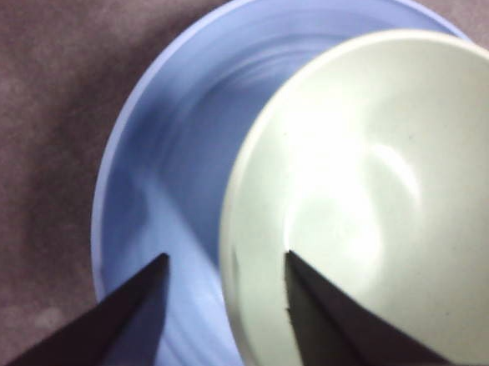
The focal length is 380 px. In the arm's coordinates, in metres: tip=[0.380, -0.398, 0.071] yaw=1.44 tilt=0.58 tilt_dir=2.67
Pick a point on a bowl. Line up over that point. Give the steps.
Bowl: pixel (355, 206)
Spot straight below the gripper: (231, 263)
Gap right in the image ≈ 0.064 m
Gap up in the image ≈ 0.022 m
Image right, in the arm's axes = (cos(yaw), sin(yaw)) = (cos(1.44), sin(1.44)) = (0.130, 0.991)
Image up, in the arm's axes = (-sin(yaw), cos(yaw)) = (-0.991, 0.130)
Move = gap right × image right + gap up × image up = 0.064 × (0.130, 0.991) + 0.022 × (-0.991, 0.130) = (-0.013, 0.066) m
New position = tip + move = (0.380, -0.398) + (-0.013, 0.066) = (0.367, -0.332) m
Length of the move = √((-0.013)² + 0.066²) = 0.067 m
Lined up before moving (within 0.02 m)? 0.067 ≥ 0.02, so no
